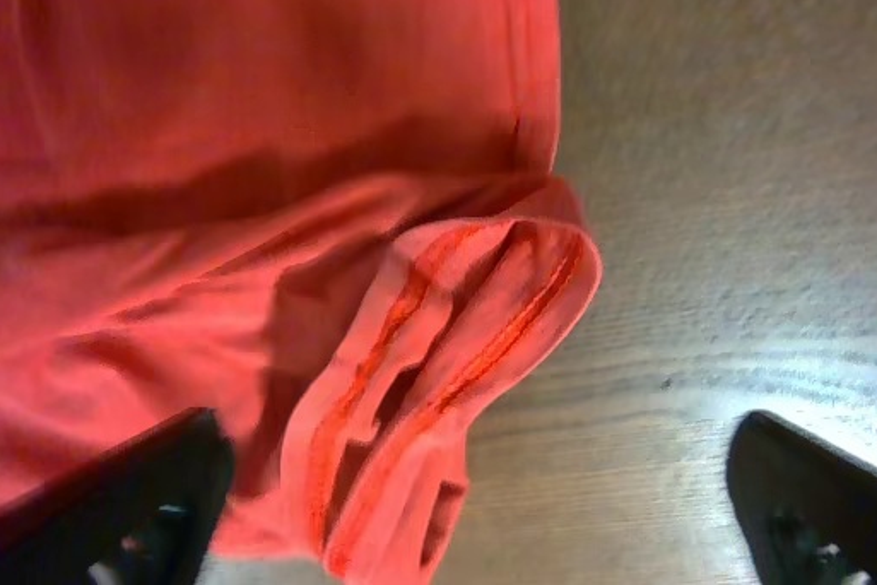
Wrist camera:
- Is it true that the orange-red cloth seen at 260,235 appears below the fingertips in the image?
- No.
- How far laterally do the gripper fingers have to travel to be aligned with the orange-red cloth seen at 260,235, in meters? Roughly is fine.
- 0.07 meters left.
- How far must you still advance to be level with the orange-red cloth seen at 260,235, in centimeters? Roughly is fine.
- Approximately 10 centimeters.
